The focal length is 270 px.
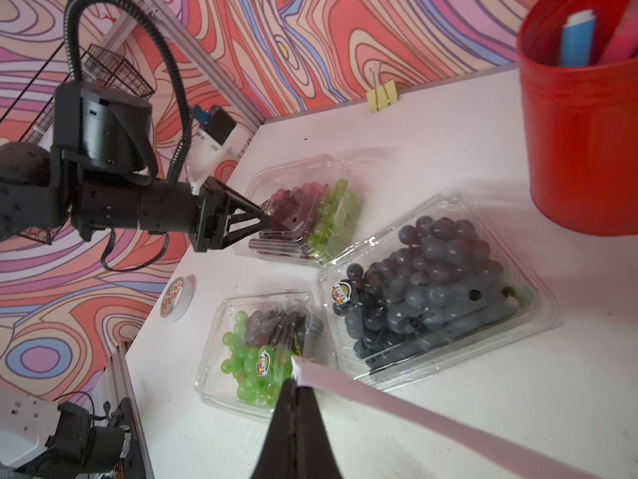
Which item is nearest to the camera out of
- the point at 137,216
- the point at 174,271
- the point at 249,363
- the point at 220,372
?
the point at 137,216

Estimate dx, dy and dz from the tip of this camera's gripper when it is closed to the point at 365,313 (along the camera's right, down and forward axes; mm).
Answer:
(48, 13, 158)

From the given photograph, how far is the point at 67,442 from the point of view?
0.388 m

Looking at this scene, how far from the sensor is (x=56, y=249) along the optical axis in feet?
1.908

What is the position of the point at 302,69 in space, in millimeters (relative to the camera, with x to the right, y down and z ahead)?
(-39, -353, 595)

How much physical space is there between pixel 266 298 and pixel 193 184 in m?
0.183

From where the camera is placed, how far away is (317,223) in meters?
0.381

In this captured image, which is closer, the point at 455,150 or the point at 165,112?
the point at 455,150

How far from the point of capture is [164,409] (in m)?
0.464

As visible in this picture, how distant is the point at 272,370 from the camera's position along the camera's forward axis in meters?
0.282

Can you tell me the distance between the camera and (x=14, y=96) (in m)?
0.488

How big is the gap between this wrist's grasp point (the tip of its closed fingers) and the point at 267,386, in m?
0.216

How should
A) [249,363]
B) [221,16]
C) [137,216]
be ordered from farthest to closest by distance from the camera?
[221,16]
[249,363]
[137,216]

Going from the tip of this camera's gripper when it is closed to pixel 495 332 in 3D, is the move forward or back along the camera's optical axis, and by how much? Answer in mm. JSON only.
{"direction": "forward", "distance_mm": 119}

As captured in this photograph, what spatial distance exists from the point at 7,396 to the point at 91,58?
60.6cm

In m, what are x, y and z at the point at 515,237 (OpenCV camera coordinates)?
(0.189, -0.002, 0.275)

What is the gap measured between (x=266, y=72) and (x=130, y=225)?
54.0 cm

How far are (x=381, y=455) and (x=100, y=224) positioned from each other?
0.350 metres

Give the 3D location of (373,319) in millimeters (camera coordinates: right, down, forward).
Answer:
(47, 66, 243)

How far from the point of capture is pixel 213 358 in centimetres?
36.7

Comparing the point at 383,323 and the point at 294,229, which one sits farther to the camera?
the point at 294,229

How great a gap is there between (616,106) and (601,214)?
0.100 metres

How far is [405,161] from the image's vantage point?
406 millimetres

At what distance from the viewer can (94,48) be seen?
547mm

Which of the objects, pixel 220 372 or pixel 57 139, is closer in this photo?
pixel 57 139

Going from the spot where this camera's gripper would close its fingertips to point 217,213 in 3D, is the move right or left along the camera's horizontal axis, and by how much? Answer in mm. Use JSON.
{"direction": "left", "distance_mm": 116}

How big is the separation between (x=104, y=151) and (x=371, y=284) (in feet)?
0.902
